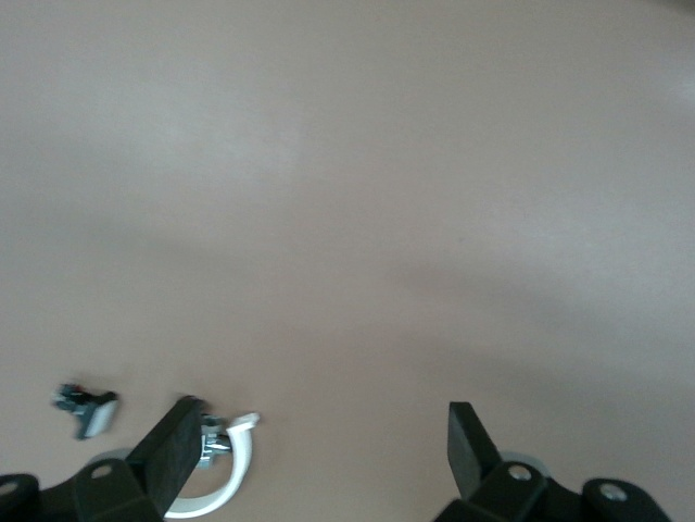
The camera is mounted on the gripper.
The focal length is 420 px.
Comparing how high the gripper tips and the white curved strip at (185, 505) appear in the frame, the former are higher.
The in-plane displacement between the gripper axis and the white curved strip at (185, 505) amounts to 187 mm to the left and 250 mm down.
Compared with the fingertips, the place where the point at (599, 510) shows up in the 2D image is lower.
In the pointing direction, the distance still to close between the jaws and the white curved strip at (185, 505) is 311 mm.
